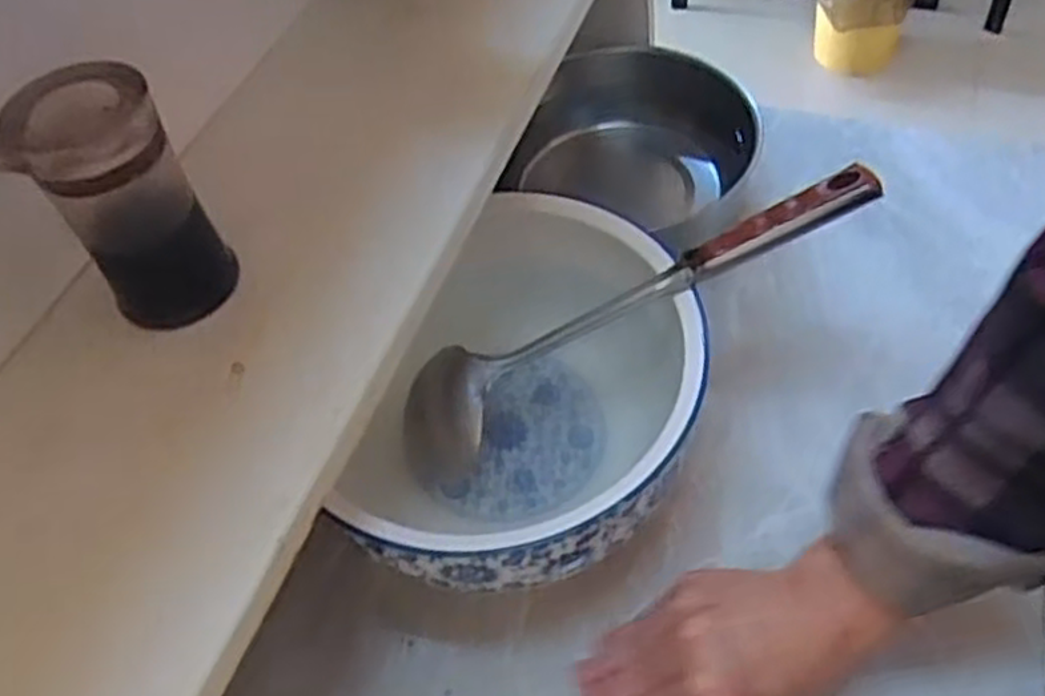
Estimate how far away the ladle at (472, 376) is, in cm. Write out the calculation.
Edges: (414, 475), (860, 162)
Real span ~ 34.0 cm
Span in pixels = sqrt((860 - 414)**2 + (475 - 162)**2) = 545 px
Focal length ~ 940 px
Distance = focal length * real span / span in pixels = 940 * 34.0 / 545 = 58.6 cm
